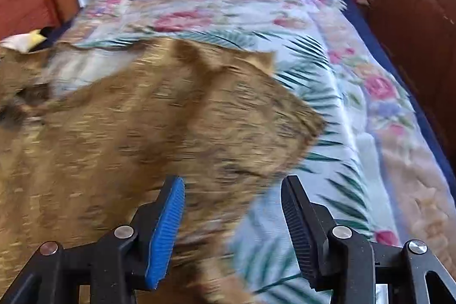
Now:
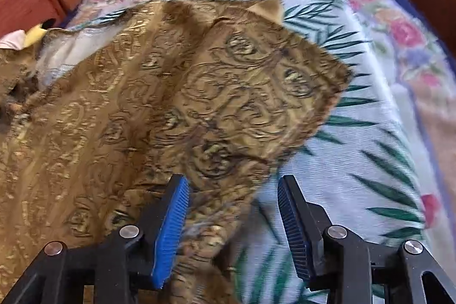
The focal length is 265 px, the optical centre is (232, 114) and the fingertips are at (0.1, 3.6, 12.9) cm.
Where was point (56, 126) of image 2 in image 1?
[70, 133]
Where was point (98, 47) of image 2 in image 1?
[112, 69]
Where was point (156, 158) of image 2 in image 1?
[174, 168]
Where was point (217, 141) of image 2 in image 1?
[227, 159]
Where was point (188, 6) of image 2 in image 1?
[197, 49]
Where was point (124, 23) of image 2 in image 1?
[135, 52]
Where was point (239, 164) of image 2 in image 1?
[243, 178]
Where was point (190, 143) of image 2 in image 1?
[206, 159]
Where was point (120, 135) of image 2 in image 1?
[136, 149]
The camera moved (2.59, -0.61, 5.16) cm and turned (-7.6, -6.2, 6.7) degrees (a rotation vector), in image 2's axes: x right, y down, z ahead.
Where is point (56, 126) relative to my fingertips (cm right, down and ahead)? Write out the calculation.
Match in image 1: (70, 133)
Lens distortion: too large to triangulate
Depth by eye ≈ 21.9 cm
Right of the camera ≈ -17.4 cm
Down from the camera ≈ 1.2 cm
Offset = (right, down, depth) - fingertips = (-17.4, 1.2, 21.9) - (0.1, 3.6, 12.9) = (-17.5, -2.4, 9.0) cm
If I closed now, would that point be between the fingertips? no
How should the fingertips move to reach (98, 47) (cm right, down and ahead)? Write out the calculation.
Match in image 1: (112, 69)
Lens distortion: too large to triangulate
Depth by eye ≈ 29.3 cm
Right of the camera ≈ -16.7 cm
Down from the camera ≈ -8.5 cm
Offset = (right, down, depth) - fingertips = (-16.7, -8.5, 29.3) - (0.1, 3.6, 12.9) = (-16.8, -12.1, 16.4) cm
If I closed now, would that point be between the fingertips? no
